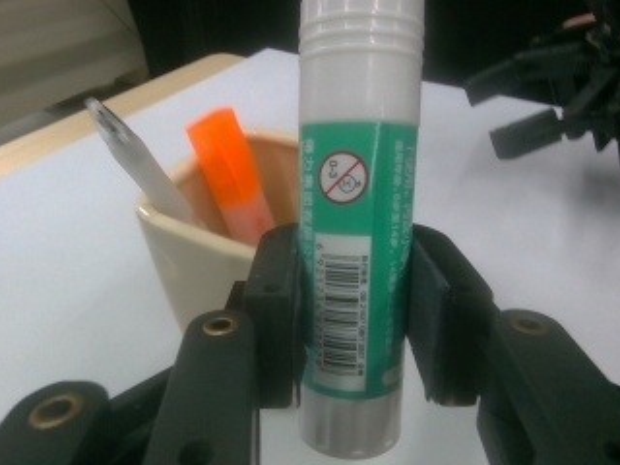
So is the glue stick further from the camera than 60mm, would you say? Answer yes or no. -> yes
